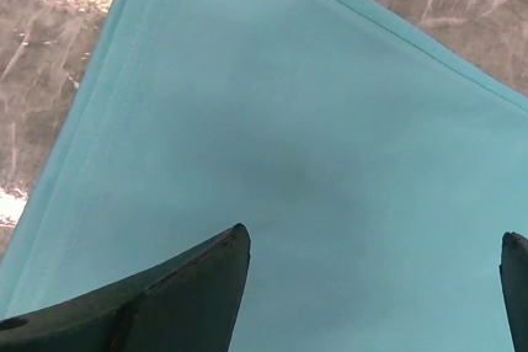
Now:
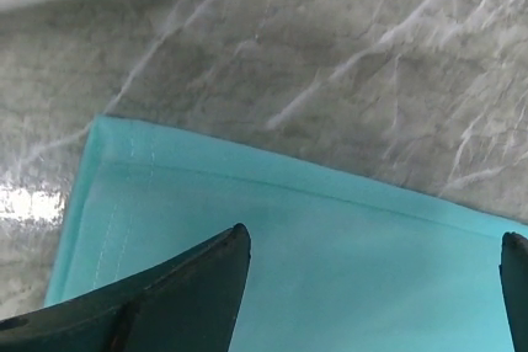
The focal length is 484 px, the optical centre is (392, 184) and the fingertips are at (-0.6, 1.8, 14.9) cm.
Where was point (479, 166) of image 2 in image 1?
[447, 13]
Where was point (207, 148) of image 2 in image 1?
out of view
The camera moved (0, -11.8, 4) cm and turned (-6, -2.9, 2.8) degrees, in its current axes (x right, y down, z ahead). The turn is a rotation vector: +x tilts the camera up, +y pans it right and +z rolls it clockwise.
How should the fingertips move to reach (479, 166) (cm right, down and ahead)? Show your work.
Match in image 1: (447, 13)
Lens distortion: small
With the camera's turn undone = (447, 13) rotated by (6, 2.9, -2.8) degrees = (465, -51)
Disparity in y = -51 - 166 = -217 px
Pixels from centre = -51 - 184 = -235 px
Depth = (focal length * move down - pixels from centre * move ahead) / disparity = (484 * (-11.8) - (-235) * 4) / (-217) = (-5711.2 - (-940)) / (-217) = -4771.2 / (-217) = 22.0 cm
Right of the camera = (x - centre x) * depth / focal length = (479 - 392) * 22.0 / 484 = 4.0 cm
Down from the camera = (y - centre y) * depth / focal length = (166 - 184) * 22.0 / 484 = -0.8 cm
Offset = (right, down, depth) - fingertips = (4.0, -0.8, 22.0) - (-0.6, 1.8, 14.9) = (4.6, -2.6, 7.1) cm
Would the fingertips close on that exact spot? no
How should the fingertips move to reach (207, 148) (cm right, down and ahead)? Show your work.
Match in image 1: out of view, so can't triangulate
Depth by eye ~ 15.9 cm
Right of the camera = (x - centre x) * depth / focal length = (207 - 392) * 15.9 / 484 = -6.1 cm
Down from the camera = (y - centre y) * depth / focal length = (148 - 184) * 15.9 / 484 = -1.2 cm
Offset = (right, down, depth) - fingertips = (-6.1, -1.2, 15.9) - (-0.6, 1.8, 14.9) = (-5.5, -3.0, 1.0) cm
Would the fingertips close on that exact spot? no
